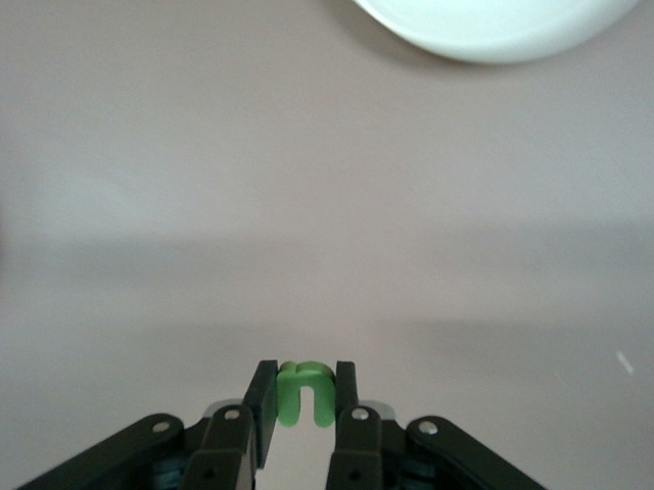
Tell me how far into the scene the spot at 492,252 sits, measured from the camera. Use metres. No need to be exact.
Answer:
around 0.25 metres
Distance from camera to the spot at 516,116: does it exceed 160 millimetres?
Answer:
yes
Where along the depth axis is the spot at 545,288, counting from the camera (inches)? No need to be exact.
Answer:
around 10 inches
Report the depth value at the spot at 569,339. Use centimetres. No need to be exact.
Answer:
around 25 centimetres
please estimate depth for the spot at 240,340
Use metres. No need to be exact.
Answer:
around 0.27 metres
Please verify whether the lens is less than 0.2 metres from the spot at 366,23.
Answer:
no
